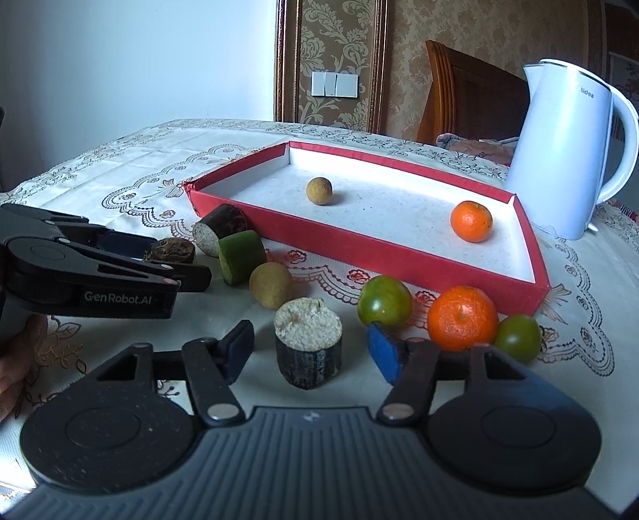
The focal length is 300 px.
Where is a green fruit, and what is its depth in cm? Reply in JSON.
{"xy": [384, 300], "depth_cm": 16.1}
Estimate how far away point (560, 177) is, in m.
0.270
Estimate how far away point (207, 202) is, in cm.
25.3
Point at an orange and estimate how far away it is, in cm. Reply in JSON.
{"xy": [462, 318], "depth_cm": 14.3}
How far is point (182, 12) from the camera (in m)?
0.692
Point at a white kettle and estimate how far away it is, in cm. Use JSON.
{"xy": [558, 167], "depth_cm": 26.8}
